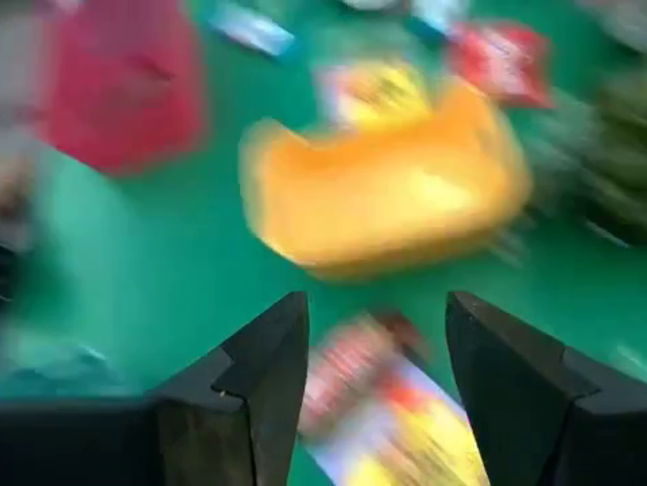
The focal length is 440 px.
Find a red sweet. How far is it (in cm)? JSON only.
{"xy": [496, 47], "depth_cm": 35.5}
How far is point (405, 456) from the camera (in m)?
0.238
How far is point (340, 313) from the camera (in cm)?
29.0
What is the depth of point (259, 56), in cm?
42.3
